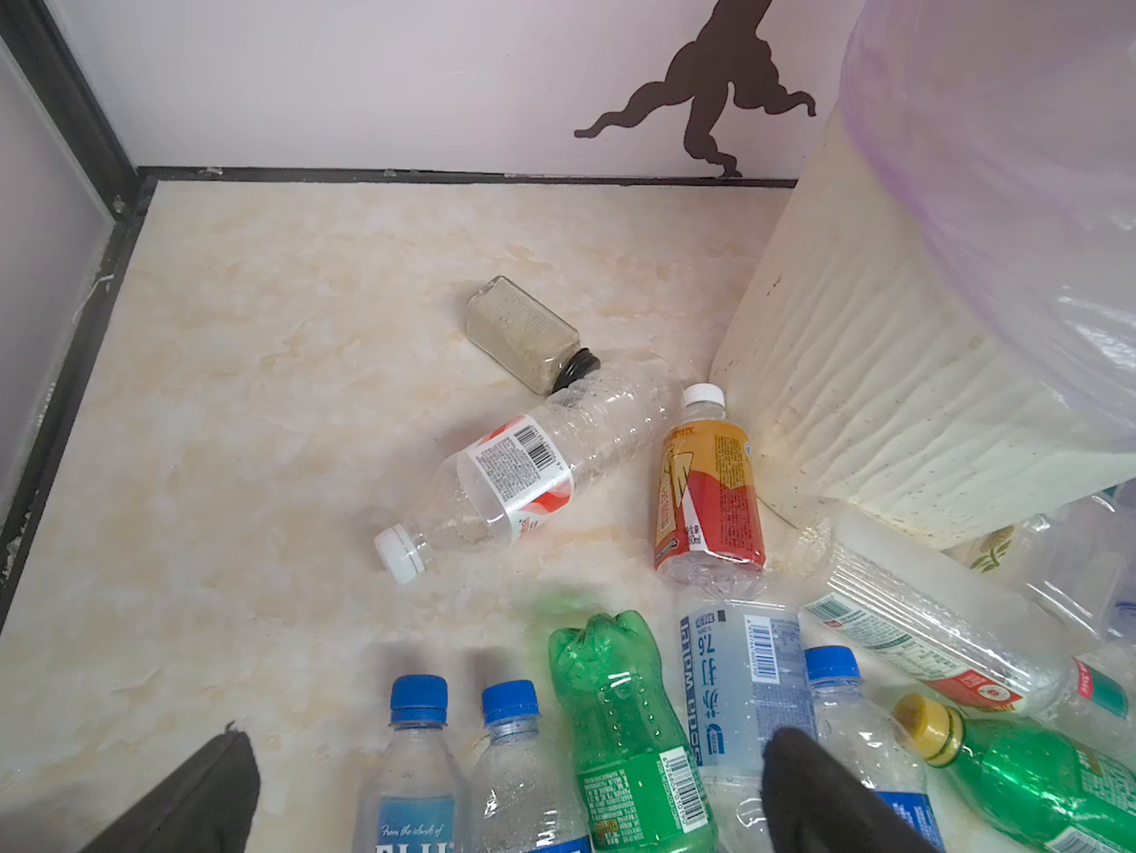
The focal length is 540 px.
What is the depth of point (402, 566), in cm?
31.1
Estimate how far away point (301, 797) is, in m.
0.29
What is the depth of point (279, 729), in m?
0.30
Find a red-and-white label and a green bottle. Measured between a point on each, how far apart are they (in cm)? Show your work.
Red-and-white label: at (518, 458), depth: about 32.3 cm
Green bottle: at (651, 819), depth: about 24.5 cm
Difference across the image: about 16.5 cm
Depth difference = 32.3 - 24.5 = 7.8 cm
Distance = sqrt(difference across the image^2 + depth difference^2) = sqrt(16.5^2 + 7.8^2) = 18.3 cm
